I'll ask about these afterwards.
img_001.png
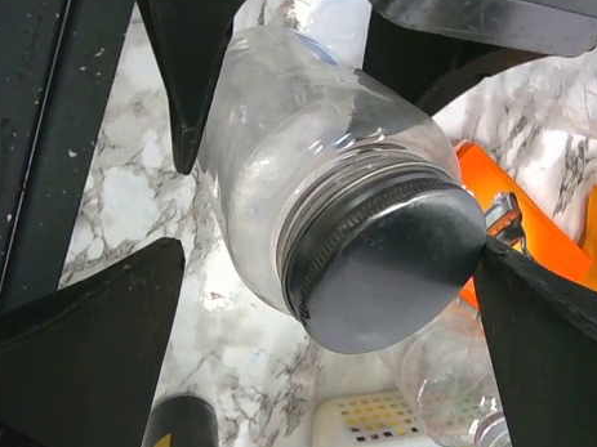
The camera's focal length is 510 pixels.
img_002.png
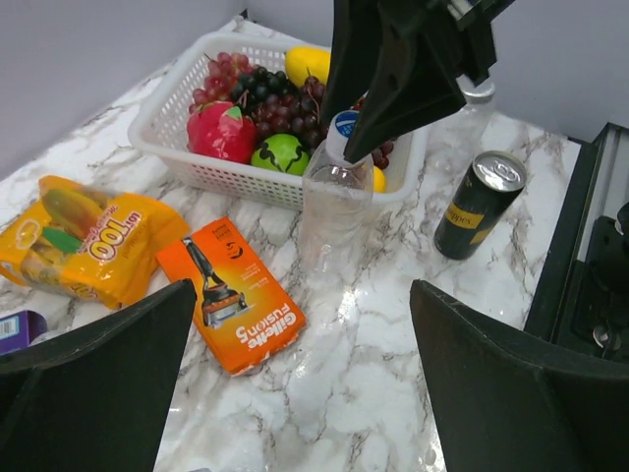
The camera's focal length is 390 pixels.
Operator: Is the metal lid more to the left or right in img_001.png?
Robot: right
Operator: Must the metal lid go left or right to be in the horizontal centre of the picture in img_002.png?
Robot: left
